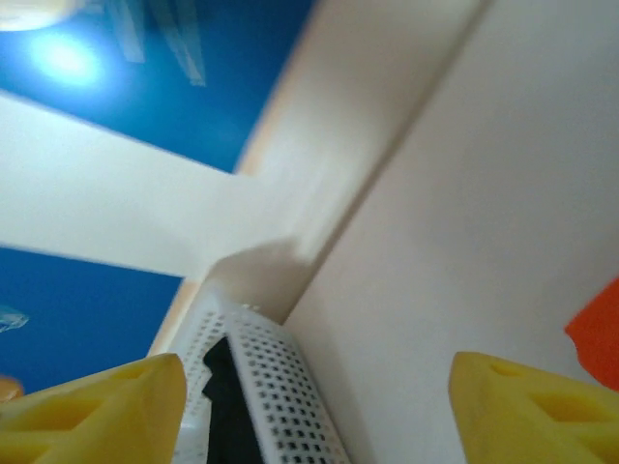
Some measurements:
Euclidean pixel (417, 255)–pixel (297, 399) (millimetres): 160
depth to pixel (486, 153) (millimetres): 292
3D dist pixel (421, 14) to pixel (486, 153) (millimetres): 140
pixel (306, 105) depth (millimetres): 338
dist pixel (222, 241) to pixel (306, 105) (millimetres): 155
